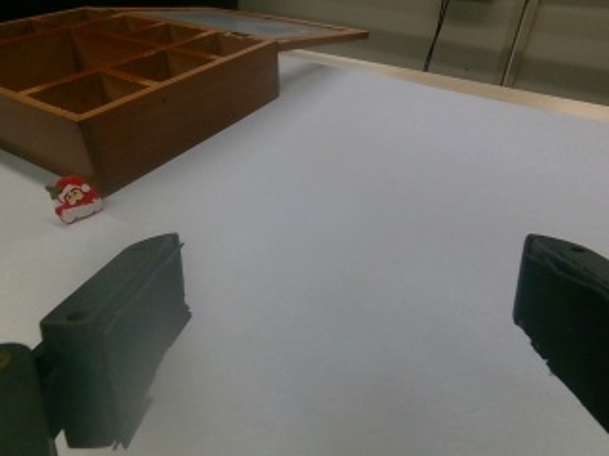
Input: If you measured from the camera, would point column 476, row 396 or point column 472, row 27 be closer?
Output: point column 476, row 396
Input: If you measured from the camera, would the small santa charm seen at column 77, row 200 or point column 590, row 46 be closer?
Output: the small santa charm seen at column 77, row 200
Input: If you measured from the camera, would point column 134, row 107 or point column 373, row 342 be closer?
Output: point column 373, row 342
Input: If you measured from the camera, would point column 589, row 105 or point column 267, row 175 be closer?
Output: point column 267, row 175
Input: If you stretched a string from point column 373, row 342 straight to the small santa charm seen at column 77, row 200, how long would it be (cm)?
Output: ~18.3 cm
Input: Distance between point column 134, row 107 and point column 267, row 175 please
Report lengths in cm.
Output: ~9.2 cm
